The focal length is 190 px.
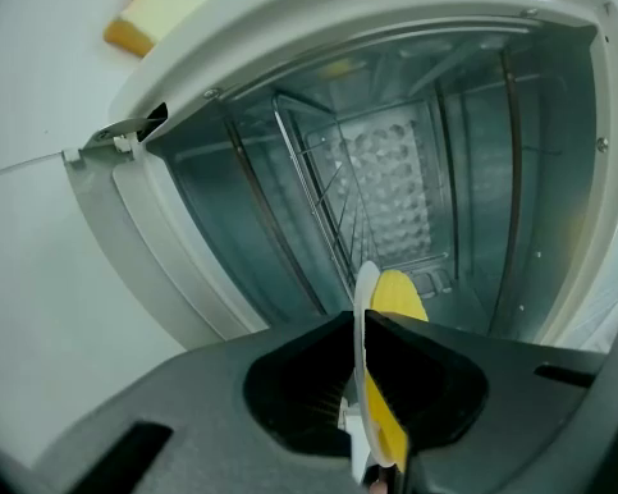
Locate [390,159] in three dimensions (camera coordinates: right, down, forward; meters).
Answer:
(0.121, -0.132, 0.252)

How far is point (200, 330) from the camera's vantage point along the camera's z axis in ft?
0.330

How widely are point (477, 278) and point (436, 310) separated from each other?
8.5 centimetres

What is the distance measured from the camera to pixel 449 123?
15.8 cm

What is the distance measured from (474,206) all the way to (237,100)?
0.895ft

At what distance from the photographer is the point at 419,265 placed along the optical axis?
0.340 metres

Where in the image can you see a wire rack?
(321,190)

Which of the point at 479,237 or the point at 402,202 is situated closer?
the point at 479,237

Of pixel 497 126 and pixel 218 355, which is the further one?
pixel 497 126

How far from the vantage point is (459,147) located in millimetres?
165

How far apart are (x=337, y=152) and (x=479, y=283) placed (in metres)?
0.304

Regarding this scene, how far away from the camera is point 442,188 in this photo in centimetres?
25.1

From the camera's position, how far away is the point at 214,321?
107 mm

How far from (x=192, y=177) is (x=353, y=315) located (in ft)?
0.412

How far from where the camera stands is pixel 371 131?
0.237 meters

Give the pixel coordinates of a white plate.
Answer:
[362, 289]

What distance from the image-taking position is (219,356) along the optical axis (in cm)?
7.0

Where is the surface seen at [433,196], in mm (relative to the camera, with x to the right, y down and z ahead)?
(200, -79, 263)

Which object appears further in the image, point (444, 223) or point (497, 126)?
point (444, 223)

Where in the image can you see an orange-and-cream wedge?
[151,5]
